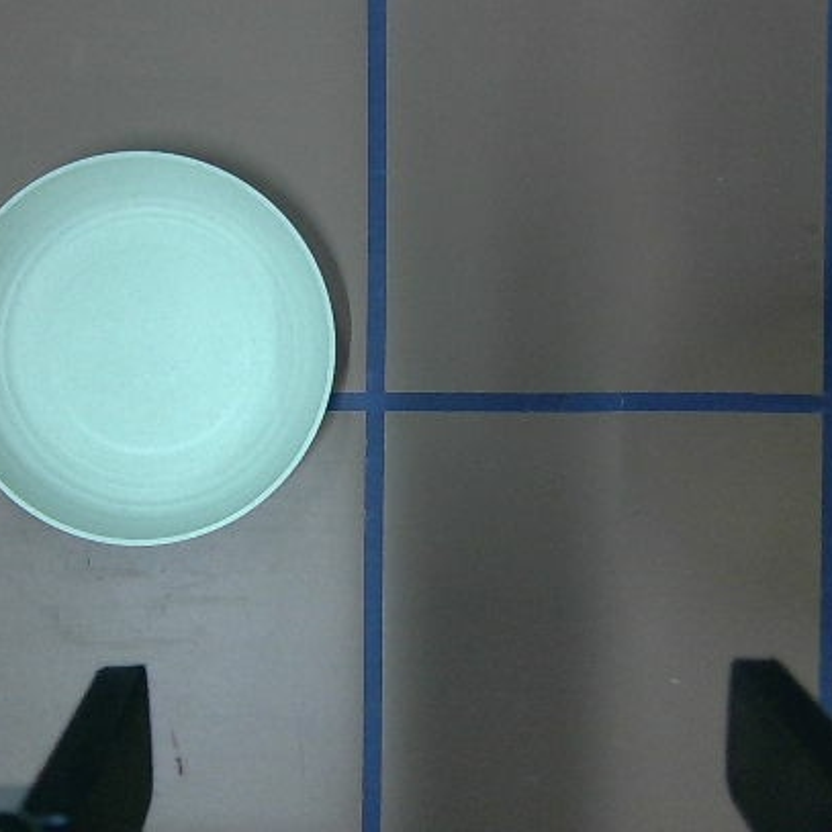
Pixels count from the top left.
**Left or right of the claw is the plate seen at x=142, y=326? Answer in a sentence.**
Pretty sure it's left.

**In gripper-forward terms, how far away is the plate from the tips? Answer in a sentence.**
I'd say 35.0 centimeters.

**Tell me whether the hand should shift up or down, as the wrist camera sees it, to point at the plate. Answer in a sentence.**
Go up.

